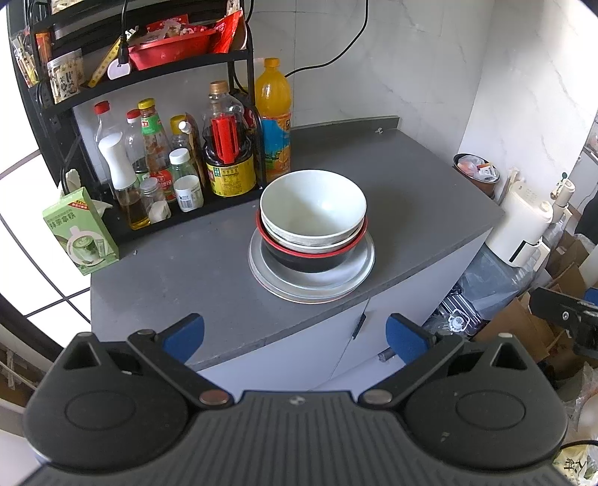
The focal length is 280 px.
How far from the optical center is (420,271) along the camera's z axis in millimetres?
532

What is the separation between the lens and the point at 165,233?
20.17 inches

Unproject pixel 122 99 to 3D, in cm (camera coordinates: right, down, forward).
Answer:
(-38.5, -32.8, 45.2)

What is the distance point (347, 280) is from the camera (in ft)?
1.374

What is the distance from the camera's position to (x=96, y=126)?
1.501 feet

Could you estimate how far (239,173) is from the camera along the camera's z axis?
0.520 meters

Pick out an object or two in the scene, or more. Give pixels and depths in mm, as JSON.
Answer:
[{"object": "grey counter", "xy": [179, 277], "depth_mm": 452}, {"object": "white bowl", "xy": [313, 205], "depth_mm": 455}, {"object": "white cabinet doors", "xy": [299, 355], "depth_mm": 541}, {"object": "orange drink bottle", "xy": [275, 120], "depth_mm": 507}, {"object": "green carton", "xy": [80, 232], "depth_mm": 376}]

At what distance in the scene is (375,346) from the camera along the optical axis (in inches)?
33.67

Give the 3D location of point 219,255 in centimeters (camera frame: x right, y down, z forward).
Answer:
(-14.1, 1.0, 48.7)

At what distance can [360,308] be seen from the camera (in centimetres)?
50.5

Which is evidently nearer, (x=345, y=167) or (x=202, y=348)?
(x=202, y=348)

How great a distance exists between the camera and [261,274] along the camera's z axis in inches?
16.39

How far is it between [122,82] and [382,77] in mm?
728

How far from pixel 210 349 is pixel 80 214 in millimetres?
311

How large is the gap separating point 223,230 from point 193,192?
0.099 metres

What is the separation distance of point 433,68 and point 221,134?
82.7cm

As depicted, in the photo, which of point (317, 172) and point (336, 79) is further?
point (336, 79)

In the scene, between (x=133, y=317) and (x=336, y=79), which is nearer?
(x=133, y=317)
